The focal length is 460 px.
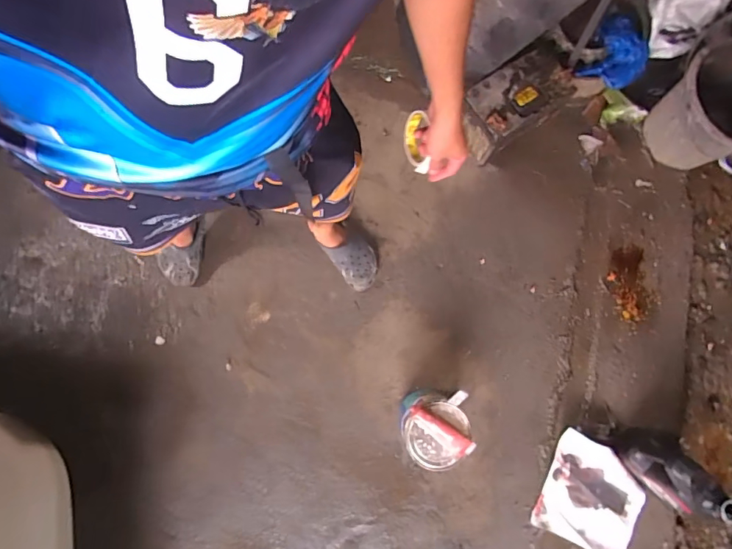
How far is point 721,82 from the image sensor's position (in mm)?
1183

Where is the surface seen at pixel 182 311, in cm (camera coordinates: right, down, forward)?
(-50.3, 10.3, 133.8)

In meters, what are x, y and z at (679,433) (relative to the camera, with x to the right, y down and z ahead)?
(0.884, 0.450, 1.213)

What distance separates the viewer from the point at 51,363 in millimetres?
1377

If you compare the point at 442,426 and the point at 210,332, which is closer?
the point at 442,426

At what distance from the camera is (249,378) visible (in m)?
1.292

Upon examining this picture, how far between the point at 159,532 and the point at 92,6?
133.2 cm

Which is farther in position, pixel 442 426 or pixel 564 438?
pixel 564 438

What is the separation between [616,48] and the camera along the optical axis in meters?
1.231

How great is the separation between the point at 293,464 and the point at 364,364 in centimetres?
32.3

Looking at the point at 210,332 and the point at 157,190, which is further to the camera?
the point at 210,332

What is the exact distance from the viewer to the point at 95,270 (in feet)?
4.471

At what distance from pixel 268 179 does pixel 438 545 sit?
3.587 ft

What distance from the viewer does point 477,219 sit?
137.2cm

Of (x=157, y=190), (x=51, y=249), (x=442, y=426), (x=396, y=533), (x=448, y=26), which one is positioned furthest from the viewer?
(x=51, y=249)

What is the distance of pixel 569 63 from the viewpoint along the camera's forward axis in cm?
123.8

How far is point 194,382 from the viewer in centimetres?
129.4

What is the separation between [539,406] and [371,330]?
523mm

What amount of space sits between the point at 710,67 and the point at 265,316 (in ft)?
4.635

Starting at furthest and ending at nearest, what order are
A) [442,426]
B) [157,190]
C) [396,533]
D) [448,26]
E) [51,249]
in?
1. [51,249]
2. [396,533]
3. [442,426]
4. [157,190]
5. [448,26]

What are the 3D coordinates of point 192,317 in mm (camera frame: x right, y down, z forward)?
(-474, 120, 1333)

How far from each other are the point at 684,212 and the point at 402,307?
935mm

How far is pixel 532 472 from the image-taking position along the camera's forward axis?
3.996 feet
